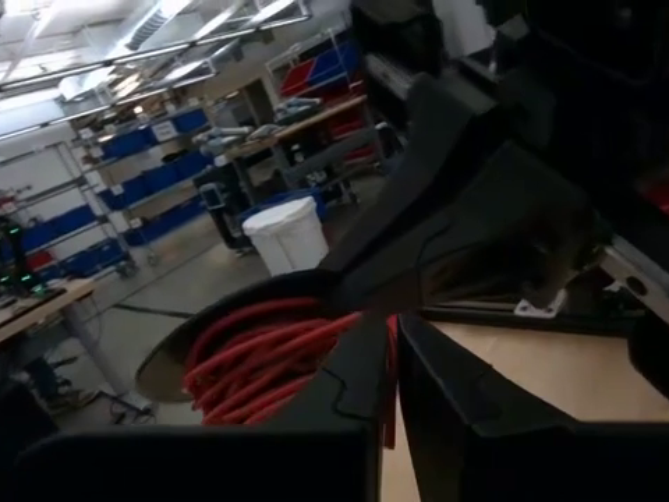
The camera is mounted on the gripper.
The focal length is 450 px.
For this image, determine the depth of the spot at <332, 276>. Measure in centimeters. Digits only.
12.6
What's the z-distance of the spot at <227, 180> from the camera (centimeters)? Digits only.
409.5
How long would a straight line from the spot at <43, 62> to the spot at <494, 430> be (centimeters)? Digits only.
666.1
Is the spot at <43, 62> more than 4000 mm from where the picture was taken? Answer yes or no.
Yes.
